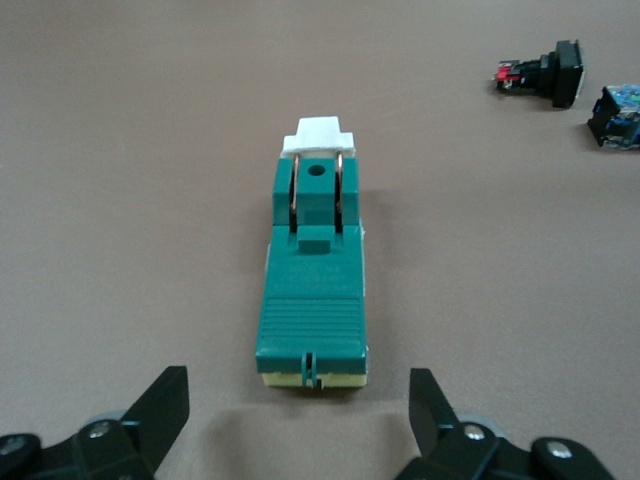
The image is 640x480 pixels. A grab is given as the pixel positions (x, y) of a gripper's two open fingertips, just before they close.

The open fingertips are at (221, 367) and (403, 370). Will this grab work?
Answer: No

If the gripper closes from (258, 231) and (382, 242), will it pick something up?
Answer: Yes

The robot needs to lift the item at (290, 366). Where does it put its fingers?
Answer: [[250, 252], [383, 251]]

